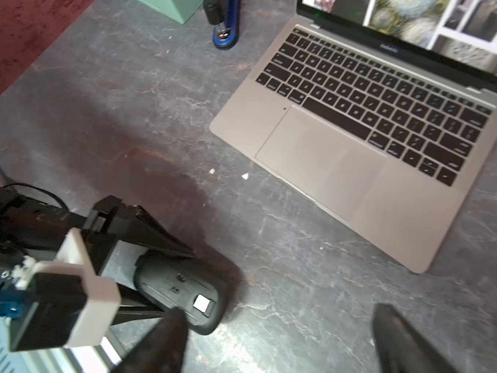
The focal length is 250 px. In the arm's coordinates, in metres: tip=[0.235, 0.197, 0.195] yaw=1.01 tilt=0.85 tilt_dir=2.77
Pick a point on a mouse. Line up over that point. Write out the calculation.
Mouse: at (177, 289)
Spot straight below the gripper: (313, 295)
Offset right in the picture ≈ -0.134 m
Offset up in the picture ≈ 0.004 m
Picture right, in the arm's axes = (cos(yaw), sin(yaw)) = (cos(1.01), sin(1.01)) = (0.532, 0.847)
Picture up, in the arm's axes = (-sin(yaw), cos(yaw)) = (-0.847, 0.532)
Move = offset right * picture right + offset up * picture up = -0.134 * (0.532, 0.847) + 0.004 * (-0.847, 0.532) = (-0.075, -0.111) m
Target = tip + move = (0.235, 0.197) + (-0.075, -0.111) = (0.160, 0.086) m
Length of the move = sqrt((-0.075)^2 + (-0.111)^2) = 0.134 m
Lined up already (within 0.02 m)? 0.134 >= 0.02, so no
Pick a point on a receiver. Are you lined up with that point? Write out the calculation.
Receiver: at (203, 302)
Spot straight below the gripper: (313, 295)
Offset right in the picture ≈ -0.106 m
Offset up in the picture ≈ -0.006 m
Picture right, in the arm's axes = (cos(yaw), sin(yaw)) = (cos(1.01), sin(1.01)) = (0.532, 0.847)
Picture up, in the arm's axes = (-sin(yaw), cos(yaw)) = (-0.847, 0.532)
Move = offset right * picture right + offset up * picture up = -0.106 * (0.532, 0.847) + (-0.006) * (-0.847, 0.532) = (-0.051, -0.093) m
Target = tip + move = (0.235, 0.197) + (-0.051, -0.093) = (0.184, 0.104) m
Length of the move = sqrt((-0.051)^2 + (-0.093)^2) = 0.106 m
Lined up (within 0.02 m)? 0.106 >= 0.02, so no
